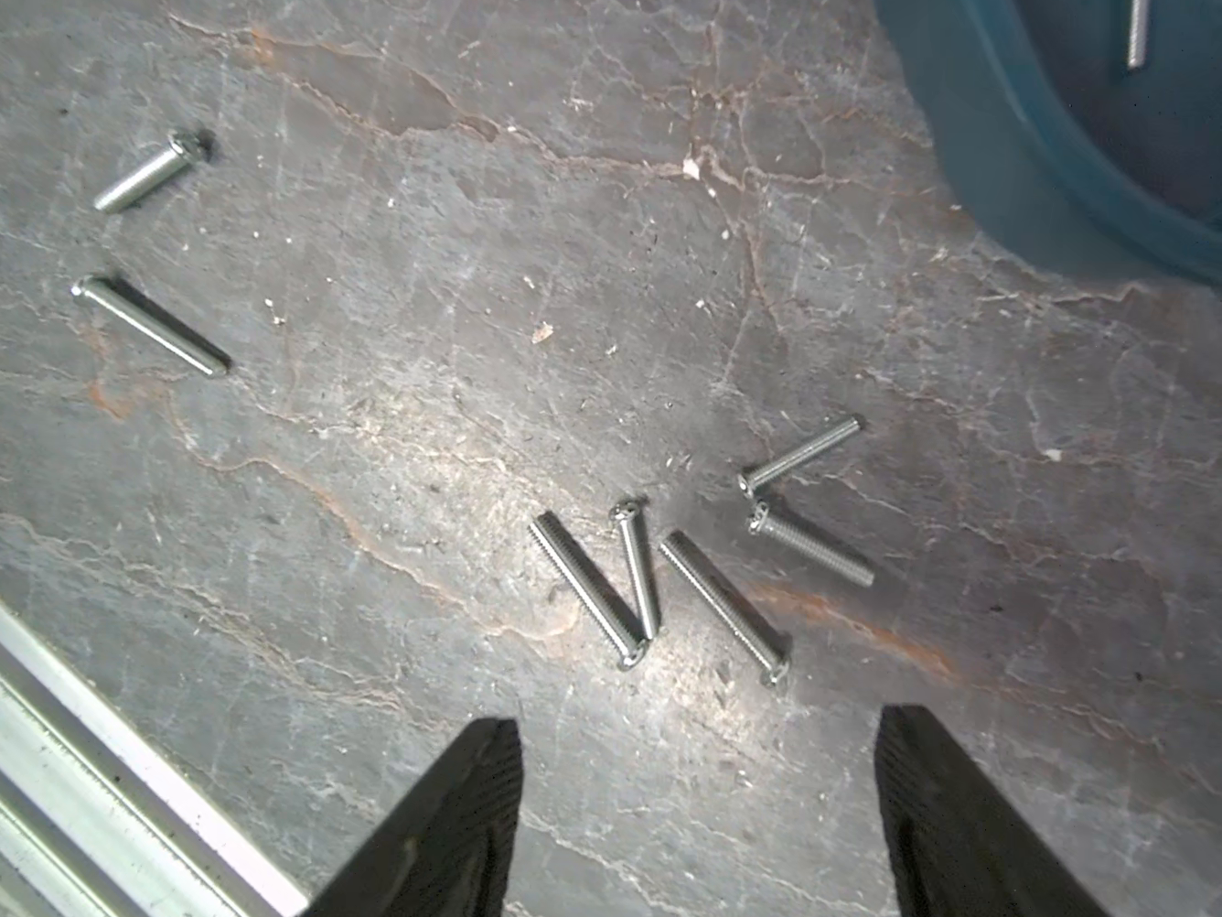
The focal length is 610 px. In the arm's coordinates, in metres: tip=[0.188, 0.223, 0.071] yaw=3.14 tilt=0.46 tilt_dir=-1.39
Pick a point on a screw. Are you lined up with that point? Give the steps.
Screw: pixel (684, 555)
Going straight down, the gripper lands at: (723, 624)
Offset right in the picture ≈ -0.010 m
Offset up in the picture ≈ 0.016 m
Picture right, in the arm's axes = (cos(yaw), sin(yaw)) = (cos(3.14), sin(3.14)) = (-1.000, 0.002)
Picture up, in the arm's axes = (-sin(yaw), cos(yaw)) = (-0.002, -1.000)
Move = offset right * picture right + offset up * picture up = -0.010 * (-1.000, 0.002) + 0.016 * (-0.002, -1.000) = (0.010, -0.016) m
Target = tip + move = (0.188, 0.223) + (0.010, -0.016) = (0.198, 0.207) m
Distance to move = sqrt(0.010^2 + (-0.016)^2) = 0.019 m
Lined up (within 0.02 m)? 0.019 < 0.02, so yes
